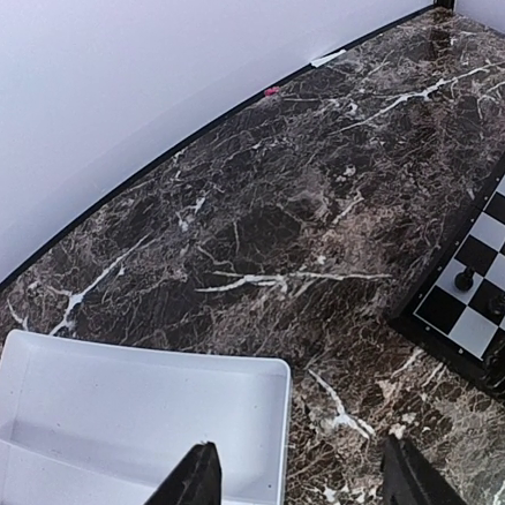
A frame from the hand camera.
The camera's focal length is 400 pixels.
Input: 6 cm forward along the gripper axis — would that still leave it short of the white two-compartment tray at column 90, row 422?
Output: yes
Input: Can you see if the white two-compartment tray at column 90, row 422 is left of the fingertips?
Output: yes
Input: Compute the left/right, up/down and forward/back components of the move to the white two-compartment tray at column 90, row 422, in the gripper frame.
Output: left: 17.4 cm / down: 16.1 cm / forward: 13.7 cm
